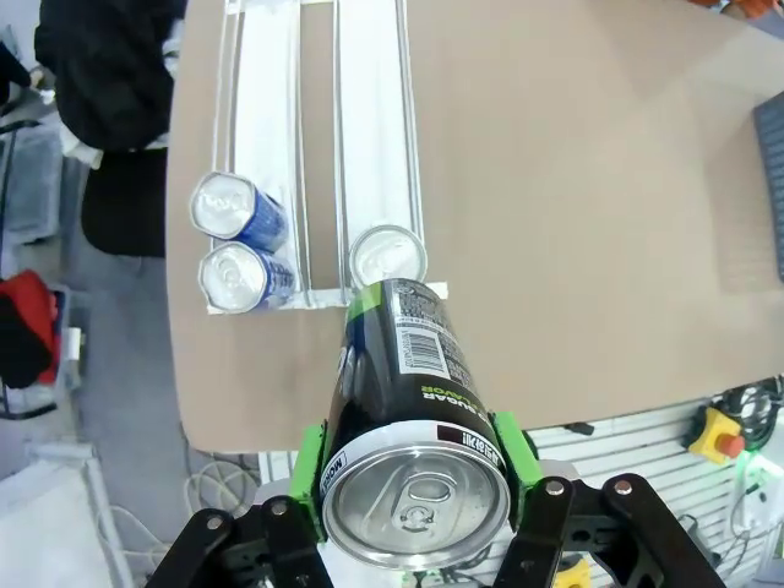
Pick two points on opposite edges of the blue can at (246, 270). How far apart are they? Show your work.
Real span: about 4.8 cm
Edges: (246, 245), (246, 311)
Span in the image = 311 - 245 = 66 px
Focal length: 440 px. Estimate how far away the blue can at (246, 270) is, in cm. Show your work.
Distance = focal length * real span / span in the image = 440 * 4.8 / 66 = 32.0 cm
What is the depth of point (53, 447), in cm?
129.0
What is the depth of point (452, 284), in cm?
45.6
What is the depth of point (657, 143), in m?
0.47
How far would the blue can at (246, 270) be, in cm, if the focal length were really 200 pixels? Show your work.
Distance = focal length * real span / span in the image = 200 * 4.8 / 66 = 14.5 cm
